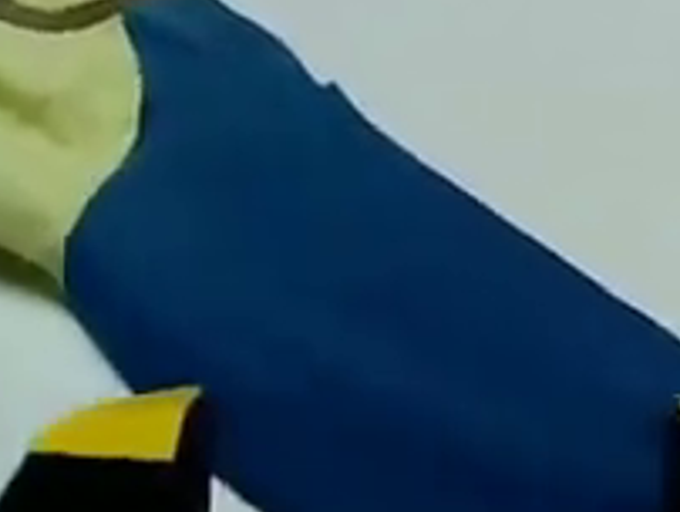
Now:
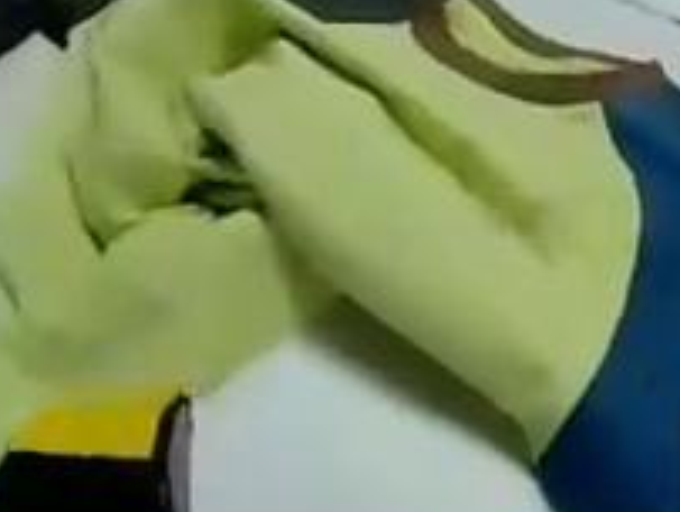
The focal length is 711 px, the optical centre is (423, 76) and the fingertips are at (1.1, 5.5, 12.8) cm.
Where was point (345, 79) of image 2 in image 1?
out of view
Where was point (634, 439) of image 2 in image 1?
[127, 254]
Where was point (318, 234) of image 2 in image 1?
out of view
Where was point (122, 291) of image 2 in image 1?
out of view
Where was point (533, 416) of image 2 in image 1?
[46, 256]
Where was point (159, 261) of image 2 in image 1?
out of view
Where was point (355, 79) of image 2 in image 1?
out of view
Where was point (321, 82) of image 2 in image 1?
out of view
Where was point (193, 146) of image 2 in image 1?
out of view
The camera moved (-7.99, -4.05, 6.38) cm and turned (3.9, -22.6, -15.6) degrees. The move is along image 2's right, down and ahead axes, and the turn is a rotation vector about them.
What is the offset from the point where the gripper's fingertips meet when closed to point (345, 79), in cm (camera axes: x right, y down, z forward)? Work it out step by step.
Same point in image 1: out of view, so can't triangulate
Depth ≈ 25.3 cm
Right of the camera = (x - centre x) × depth / focal length = (345 - 423) × 25.3 / 711 = -2.8 cm
Down from the camera = (y - centre y) × depth / focal length = (79 - 76) × 25.3 / 711 = 0.1 cm
From the fingertips = (right, down, depth) - fingertips = (-2.8, 0.1, 25.3) - (1.1, 5.5, 12.8) = (-3.9, -5.4, 12.5) cm
Between the fingers? no
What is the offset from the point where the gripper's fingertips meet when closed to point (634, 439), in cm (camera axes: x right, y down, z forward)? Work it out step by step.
Same point in image 1: (127, 254)
Lens distortion: too large to triangulate
Depth ≈ 16.7 cm
Right of the camera ≈ 5.7 cm
Down from the camera ≈ 9.7 cm
From the fingertips = (right, down, depth) - fingertips = (5.7, 9.7, 16.7) - (1.1, 5.5, 12.8) = (4.6, 4.2, 3.9) cm
Between the fingers? no
